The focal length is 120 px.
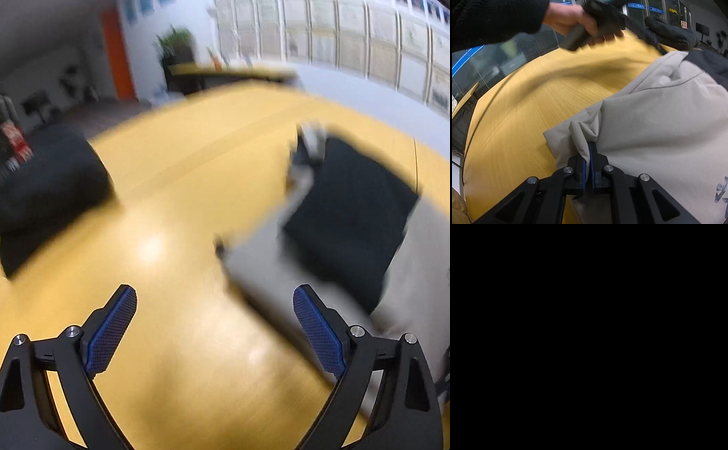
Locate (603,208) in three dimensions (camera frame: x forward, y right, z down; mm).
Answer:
(74, 13, 84)

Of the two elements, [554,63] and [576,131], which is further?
[554,63]

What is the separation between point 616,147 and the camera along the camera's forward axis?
0.11 m

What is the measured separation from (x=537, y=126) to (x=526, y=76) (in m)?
0.22

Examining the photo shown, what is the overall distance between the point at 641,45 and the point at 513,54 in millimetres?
1503

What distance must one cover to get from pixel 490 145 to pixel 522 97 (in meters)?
0.13

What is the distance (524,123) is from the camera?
166 millimetres

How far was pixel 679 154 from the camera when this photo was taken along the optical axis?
0.276 ft

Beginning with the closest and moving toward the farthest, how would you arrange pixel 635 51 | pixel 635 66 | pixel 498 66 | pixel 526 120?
pixel 526 120
pixel 635 66
pixel 635 51
pixel 498 66

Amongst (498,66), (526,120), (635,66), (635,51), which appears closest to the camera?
(526,120)

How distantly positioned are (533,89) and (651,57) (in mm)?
311

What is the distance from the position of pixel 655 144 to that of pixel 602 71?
0.585 feet

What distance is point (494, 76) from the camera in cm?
108.4

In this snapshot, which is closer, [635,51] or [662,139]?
[662,139]

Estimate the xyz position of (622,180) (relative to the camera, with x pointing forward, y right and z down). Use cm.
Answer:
(6.3, 2.1, 4.4)

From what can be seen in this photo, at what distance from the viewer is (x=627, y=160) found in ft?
0.32

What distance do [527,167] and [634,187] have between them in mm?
122

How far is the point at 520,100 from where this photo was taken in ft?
0.71

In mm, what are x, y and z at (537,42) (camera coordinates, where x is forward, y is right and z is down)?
(1187, -682, -912)

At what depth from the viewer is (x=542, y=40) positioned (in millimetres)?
1205

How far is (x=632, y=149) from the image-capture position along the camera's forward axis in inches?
4.03

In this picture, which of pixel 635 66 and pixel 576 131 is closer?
pixel 576 131

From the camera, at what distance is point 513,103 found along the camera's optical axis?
0.21 m
